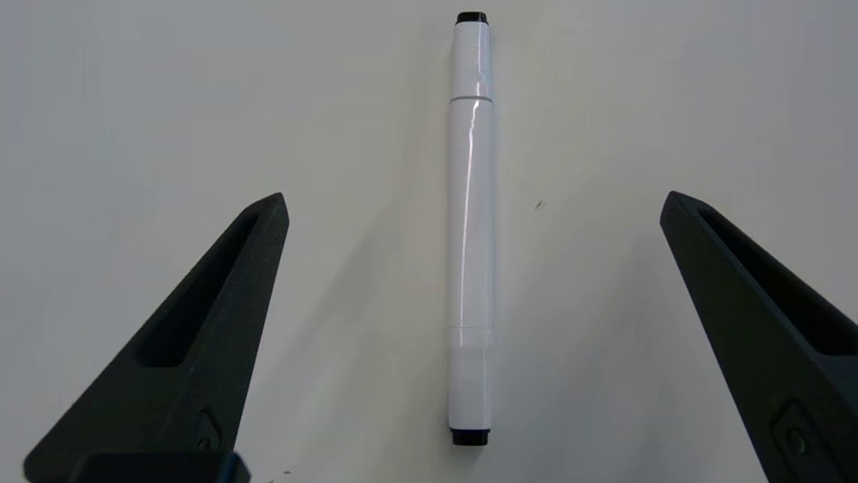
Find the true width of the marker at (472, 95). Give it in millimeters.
Approximately 15 mm.

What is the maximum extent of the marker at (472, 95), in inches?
Looks like 6.0 in.

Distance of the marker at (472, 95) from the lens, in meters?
It's about 0.179 m away.

